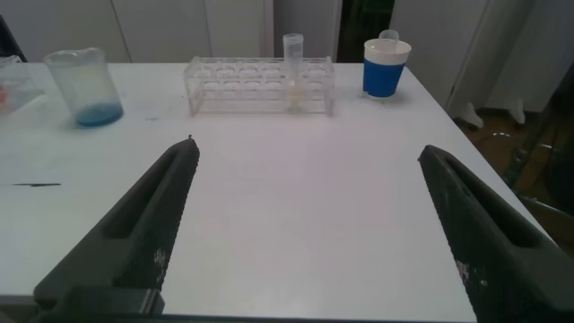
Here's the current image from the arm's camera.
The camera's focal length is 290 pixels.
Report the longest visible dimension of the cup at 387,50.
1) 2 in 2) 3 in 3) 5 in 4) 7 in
3
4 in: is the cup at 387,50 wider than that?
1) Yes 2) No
2
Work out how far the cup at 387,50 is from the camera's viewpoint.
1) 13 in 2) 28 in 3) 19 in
3
